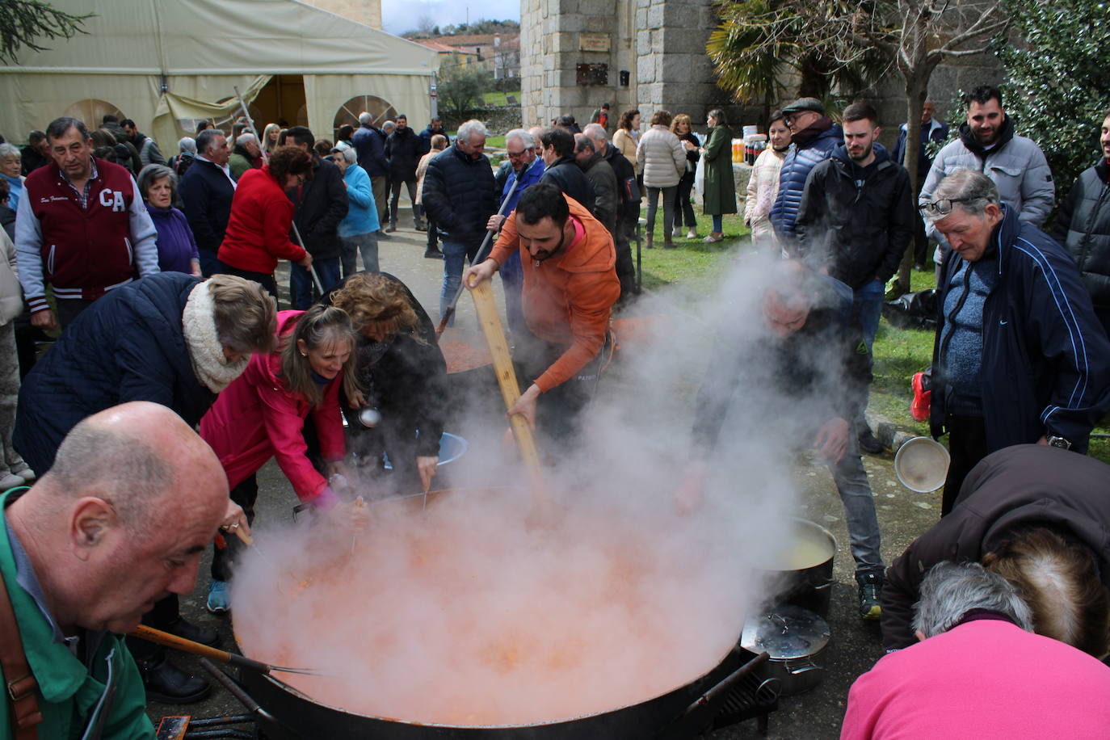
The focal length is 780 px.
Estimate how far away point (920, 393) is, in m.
4.383
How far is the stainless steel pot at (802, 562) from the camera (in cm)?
294.9
